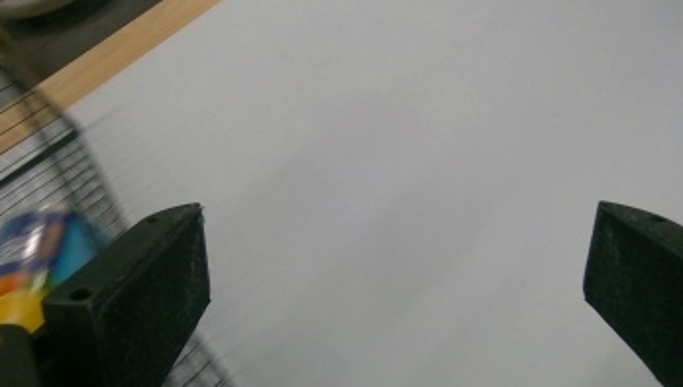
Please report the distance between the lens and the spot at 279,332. 9.4 in
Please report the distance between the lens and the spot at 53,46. 54.5 in
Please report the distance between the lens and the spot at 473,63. 11.9 in
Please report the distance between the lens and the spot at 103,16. 55.7 in
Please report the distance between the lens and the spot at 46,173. 13.5 in
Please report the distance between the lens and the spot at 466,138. 10.8 in
